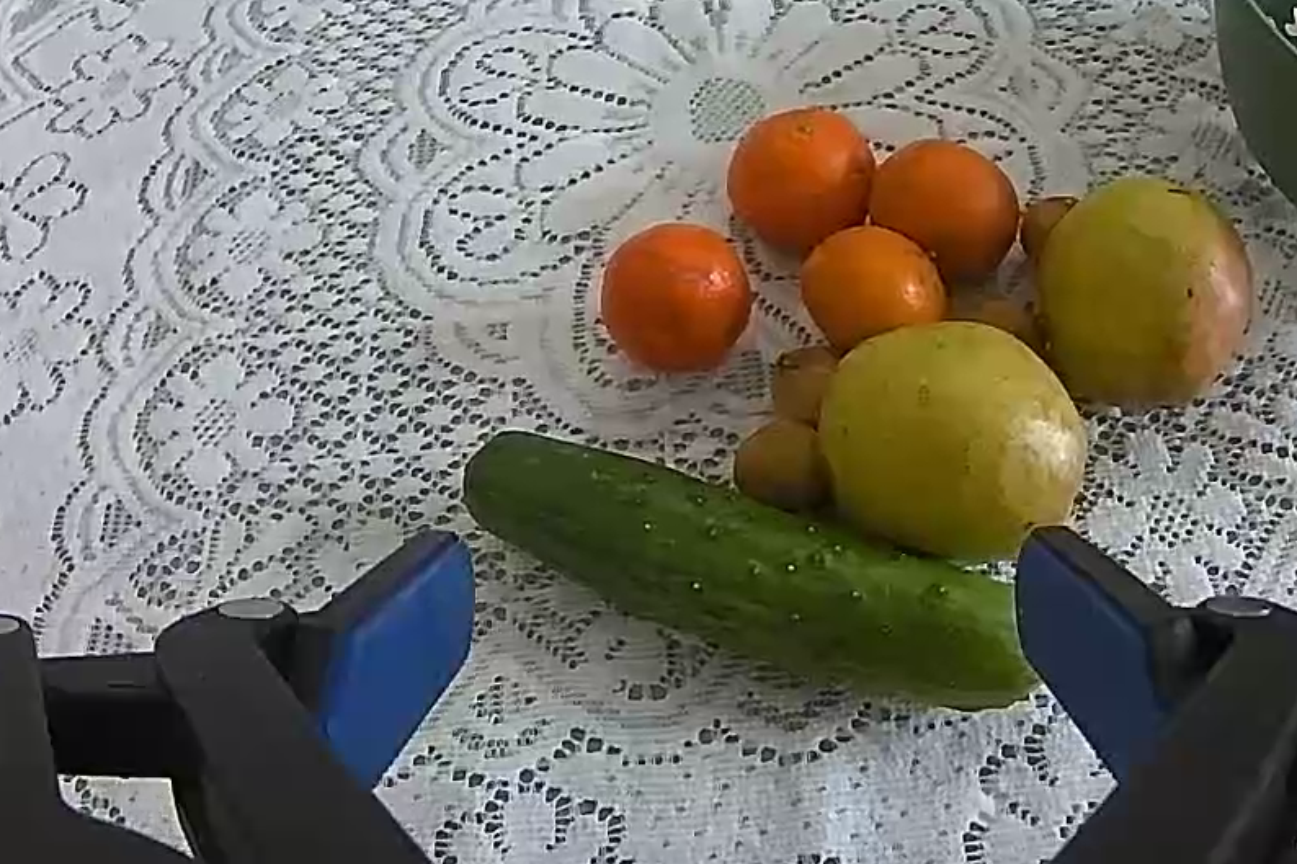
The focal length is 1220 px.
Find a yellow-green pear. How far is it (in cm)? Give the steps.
Pixel: (954, 438)
Edge pixels: (817, 413), (1084, 466)
Span in pixels = sqrt((1084 - 817)^2 + (466 - 413)^2) = 272 px
True span ≈ 7.1 cm
Depth = focal length * true span / span in pixels = 1220 * 7.1 / 272 = 31.8 cm
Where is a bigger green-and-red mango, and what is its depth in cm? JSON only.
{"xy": [1142, 291], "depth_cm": 32.4}
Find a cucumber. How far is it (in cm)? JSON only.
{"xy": [750, 569], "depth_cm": 29.3}
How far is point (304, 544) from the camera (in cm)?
34.1
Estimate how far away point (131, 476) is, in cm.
35.7
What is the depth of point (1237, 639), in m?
0.095
